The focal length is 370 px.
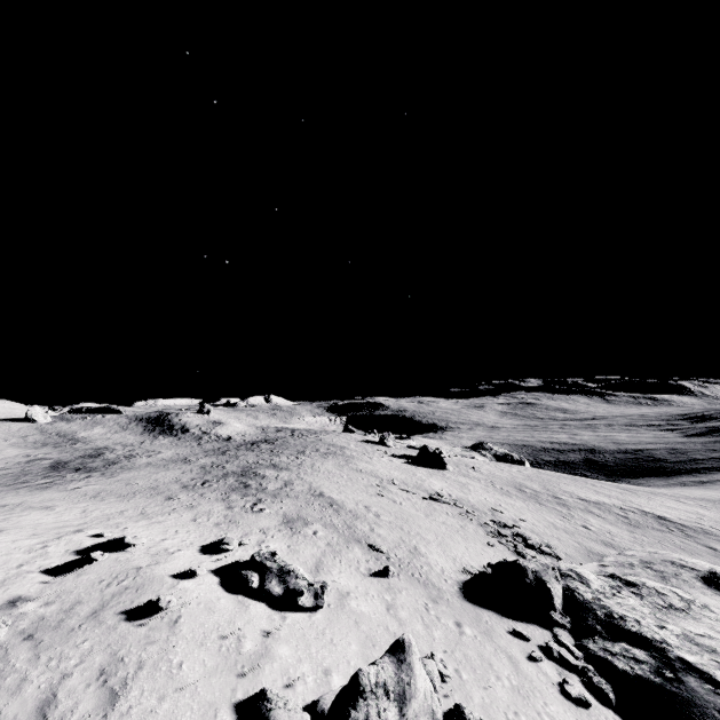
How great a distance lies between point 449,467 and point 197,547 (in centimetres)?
4087

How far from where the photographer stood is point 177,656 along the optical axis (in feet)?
29.3

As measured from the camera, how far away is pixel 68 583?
430 inches

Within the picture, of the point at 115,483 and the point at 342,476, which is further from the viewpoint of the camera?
the point at 342,476

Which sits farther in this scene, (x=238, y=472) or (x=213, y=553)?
(x=238, y=472)

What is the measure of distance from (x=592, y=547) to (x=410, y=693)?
2955 cm

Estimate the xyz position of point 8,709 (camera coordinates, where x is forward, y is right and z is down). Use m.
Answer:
(6.99, -6.77, 6.78)

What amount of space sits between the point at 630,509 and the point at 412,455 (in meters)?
28.4

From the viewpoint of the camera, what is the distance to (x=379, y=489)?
108 ft

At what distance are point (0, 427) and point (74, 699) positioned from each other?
77.4 metres

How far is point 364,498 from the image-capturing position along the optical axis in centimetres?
2920

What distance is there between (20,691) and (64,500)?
18.2 m

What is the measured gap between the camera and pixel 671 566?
25.0m

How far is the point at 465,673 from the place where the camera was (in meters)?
11.8

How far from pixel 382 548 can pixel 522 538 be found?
14877mm

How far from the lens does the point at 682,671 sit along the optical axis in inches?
530

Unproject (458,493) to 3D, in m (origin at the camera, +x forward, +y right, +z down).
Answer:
(37.99, 10.23, 14.19)

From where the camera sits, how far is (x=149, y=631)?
9430 mm

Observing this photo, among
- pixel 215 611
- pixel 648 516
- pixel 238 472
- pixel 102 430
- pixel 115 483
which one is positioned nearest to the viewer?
pixel 215 611

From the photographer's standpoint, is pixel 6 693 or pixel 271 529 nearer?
pixel 6 693

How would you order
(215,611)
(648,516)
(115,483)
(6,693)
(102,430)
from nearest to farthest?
(6,693), (215,611), (115,483), (648,516), (102,430)

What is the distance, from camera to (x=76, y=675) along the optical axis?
788cm

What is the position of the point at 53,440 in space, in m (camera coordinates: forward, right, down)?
(58.96, -49.56, 13.35)
